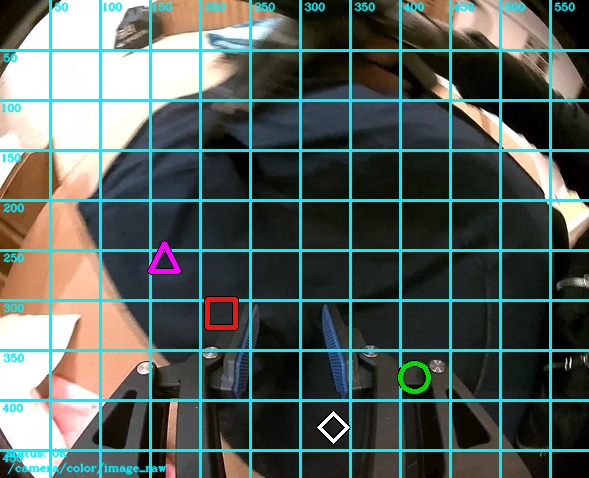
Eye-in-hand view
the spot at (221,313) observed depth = 0.147 metres.
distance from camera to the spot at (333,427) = 0.113 metres.
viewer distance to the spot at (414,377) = 0.066 metres.
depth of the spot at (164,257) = 0.164 metres.
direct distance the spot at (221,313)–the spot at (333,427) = 0.110 metres.
